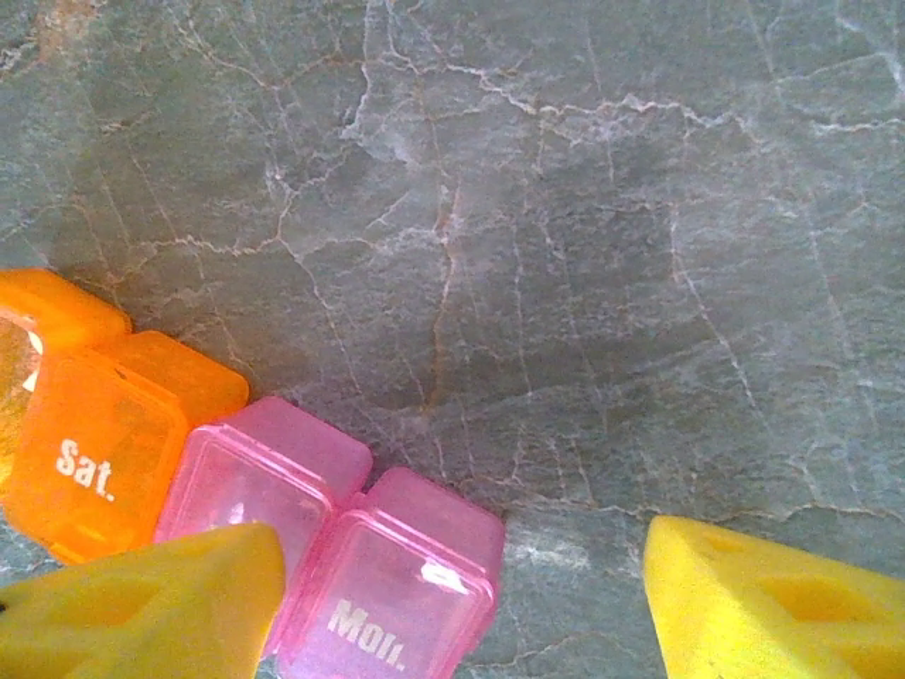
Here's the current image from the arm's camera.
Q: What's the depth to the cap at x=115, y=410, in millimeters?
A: 93 millimeters.
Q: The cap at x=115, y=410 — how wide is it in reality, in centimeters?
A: 2.9 centimeters.
